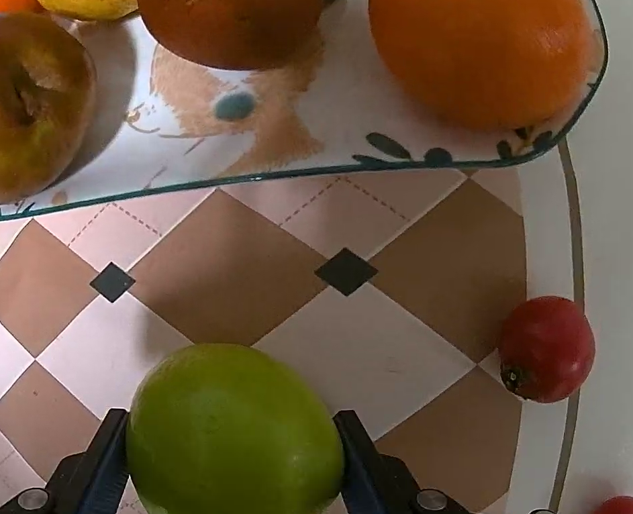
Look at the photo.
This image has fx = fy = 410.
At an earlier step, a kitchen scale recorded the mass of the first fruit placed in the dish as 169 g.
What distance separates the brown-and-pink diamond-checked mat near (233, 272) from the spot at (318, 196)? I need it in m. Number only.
0.037

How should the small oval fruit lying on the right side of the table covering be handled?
It should be grasped gently with light, even pressure so that its skin is not bruised and it does not roll away.

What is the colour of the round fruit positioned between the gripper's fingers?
Bright green

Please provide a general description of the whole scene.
The image shows a table covering with a diamond pattern, viewed from above, with a decorated dish holding several fruits at the top. A black gripper at the bottom has its fingers on either side of a round fruit. Smaller fruit lies outside the dish towards the right.

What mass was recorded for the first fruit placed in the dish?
The recorded mass of the first fruit was 169 g.

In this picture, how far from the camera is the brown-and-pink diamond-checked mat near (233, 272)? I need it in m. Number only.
0.135

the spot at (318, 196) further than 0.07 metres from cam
yes

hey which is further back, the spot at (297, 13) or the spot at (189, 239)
spot at (189, 239)

